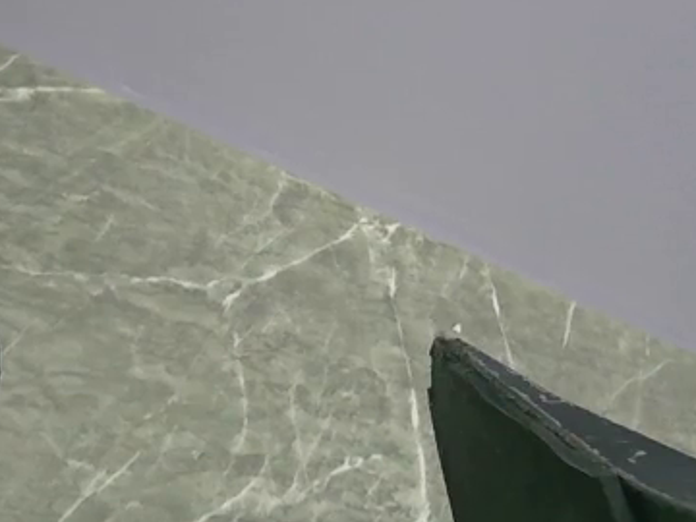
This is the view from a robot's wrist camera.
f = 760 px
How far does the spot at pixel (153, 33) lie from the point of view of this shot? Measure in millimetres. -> 543 mm
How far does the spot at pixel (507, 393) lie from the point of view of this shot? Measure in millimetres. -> 114 mm
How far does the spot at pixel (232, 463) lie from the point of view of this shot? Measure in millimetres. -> 423 mm
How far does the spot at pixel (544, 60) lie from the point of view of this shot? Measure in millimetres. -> 548 mm
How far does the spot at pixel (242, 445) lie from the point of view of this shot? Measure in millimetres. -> 434 mm
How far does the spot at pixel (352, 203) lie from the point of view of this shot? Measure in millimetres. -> 634 mm
